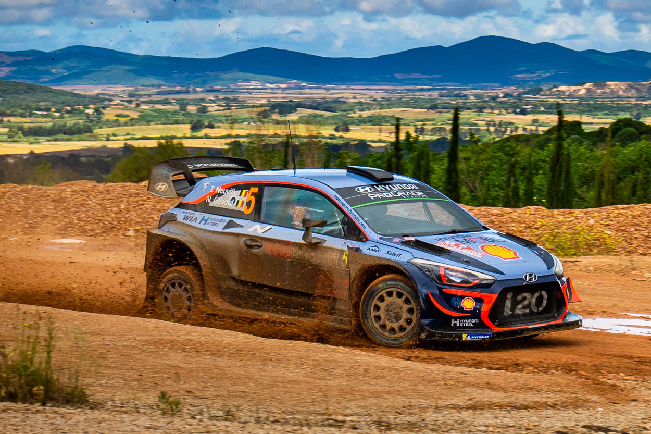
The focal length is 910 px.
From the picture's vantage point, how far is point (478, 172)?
2771 inches

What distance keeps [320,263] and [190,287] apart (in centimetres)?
177

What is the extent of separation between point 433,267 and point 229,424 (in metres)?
3.47

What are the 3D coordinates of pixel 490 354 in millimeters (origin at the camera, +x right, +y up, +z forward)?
(1580, -1309, 8603)

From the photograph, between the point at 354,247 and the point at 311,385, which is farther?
the point at 354,247

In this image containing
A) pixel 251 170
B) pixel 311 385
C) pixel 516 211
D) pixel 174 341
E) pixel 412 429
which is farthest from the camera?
pixel 516 211

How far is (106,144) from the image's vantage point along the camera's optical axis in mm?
65842

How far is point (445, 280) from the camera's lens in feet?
27.8

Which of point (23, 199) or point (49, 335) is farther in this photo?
point (23, 199)

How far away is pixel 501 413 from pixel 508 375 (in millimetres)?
1233

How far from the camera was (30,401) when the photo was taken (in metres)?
6.03

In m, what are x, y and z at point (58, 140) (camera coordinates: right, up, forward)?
(-20.15, 5.72, 70.88)

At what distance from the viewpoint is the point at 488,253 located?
8853 millimetres

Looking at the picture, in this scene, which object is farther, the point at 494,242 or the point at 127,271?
the point at 127,271

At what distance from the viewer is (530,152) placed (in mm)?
67650

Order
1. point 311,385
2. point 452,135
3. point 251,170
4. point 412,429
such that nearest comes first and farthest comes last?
point 412,429 → point 311,385 → point 251,170 → point 452,135

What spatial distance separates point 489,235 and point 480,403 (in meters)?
3.30

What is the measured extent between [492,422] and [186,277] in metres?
5.02

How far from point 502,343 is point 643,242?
8965mm

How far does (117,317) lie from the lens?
31.4 ft

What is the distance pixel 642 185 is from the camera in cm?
5406

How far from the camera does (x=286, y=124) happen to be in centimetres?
3550

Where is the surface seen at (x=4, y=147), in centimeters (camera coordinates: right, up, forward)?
(-2011, 432, 5909)
